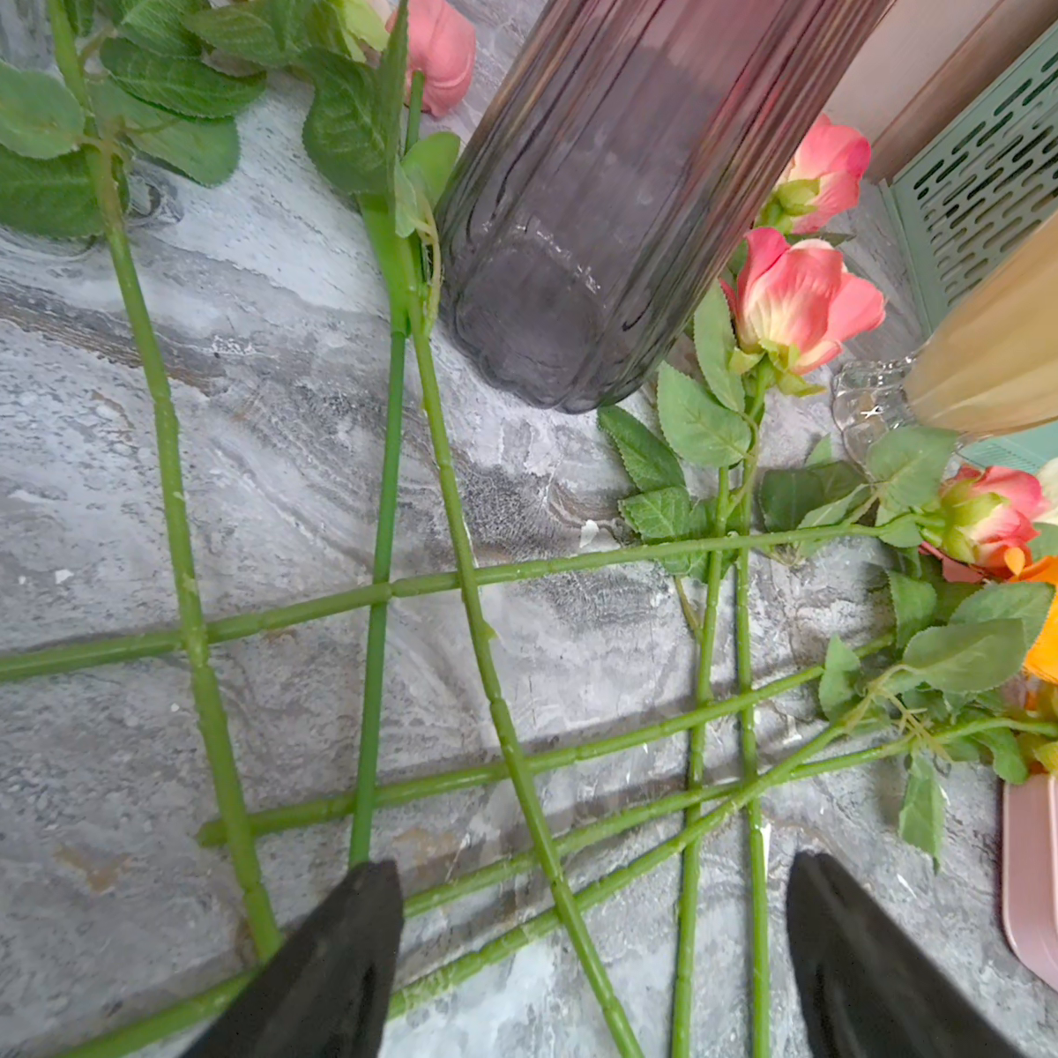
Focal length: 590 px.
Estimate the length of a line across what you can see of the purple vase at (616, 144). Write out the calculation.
Actual span ≈ 8.3 cm
Edge pixels: (508, 77), (747, 227)
Span in pixels = √((747 − 508)² + (227 − 77)²) = 282 px
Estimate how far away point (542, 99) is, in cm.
16.8
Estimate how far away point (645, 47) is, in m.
0.148
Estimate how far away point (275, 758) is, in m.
0.159
